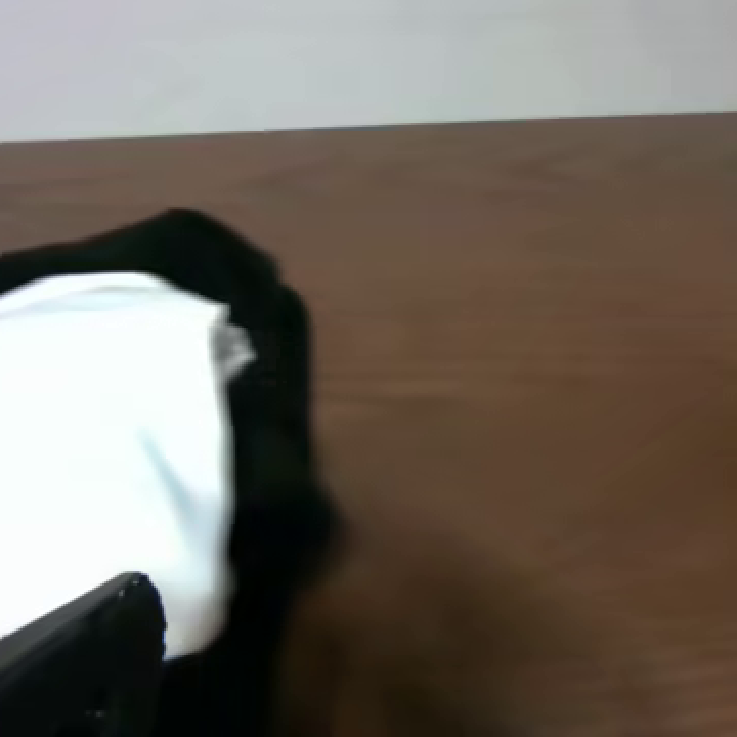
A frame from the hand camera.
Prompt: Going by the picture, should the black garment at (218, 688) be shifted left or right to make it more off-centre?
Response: left

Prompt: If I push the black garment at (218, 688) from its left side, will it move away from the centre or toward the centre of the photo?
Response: toward the centre

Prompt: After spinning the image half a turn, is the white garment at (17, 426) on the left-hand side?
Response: no

